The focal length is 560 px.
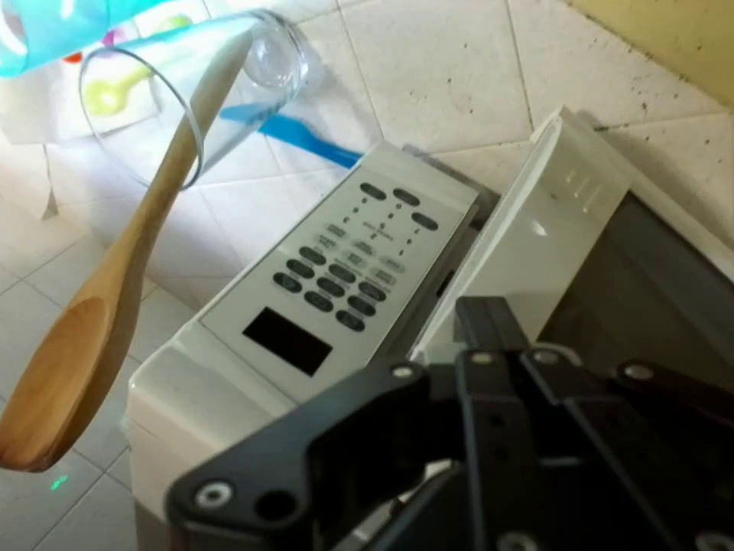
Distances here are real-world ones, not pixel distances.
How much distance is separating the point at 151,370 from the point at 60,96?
44.5cm

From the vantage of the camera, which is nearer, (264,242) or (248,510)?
(248,510)

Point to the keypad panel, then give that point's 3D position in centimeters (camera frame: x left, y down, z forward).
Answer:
(343, 268), at (1.2, -0.4, 29.0)

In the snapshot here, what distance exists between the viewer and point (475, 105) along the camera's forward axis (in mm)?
364

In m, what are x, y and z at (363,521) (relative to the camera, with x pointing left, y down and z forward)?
(0.001, 0.049, 0.111)

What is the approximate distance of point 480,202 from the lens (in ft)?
1.32

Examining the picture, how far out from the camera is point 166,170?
1.125 feet

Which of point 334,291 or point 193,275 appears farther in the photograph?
point 193,275

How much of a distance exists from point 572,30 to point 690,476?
29.2 cm

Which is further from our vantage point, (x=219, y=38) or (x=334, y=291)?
(x=219, y=38)

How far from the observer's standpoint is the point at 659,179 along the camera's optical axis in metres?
0.34

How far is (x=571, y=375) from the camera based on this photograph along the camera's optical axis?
0.12 meters

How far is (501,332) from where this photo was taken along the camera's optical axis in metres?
0.14

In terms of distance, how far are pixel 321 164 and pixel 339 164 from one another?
2.3cm

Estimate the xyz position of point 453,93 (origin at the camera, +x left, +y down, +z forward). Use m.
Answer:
(-0.056, -0.119, 0.367)

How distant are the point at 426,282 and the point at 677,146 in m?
0.17

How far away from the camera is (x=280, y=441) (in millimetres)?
98

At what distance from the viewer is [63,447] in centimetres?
25.7

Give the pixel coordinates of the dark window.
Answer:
(671,307)
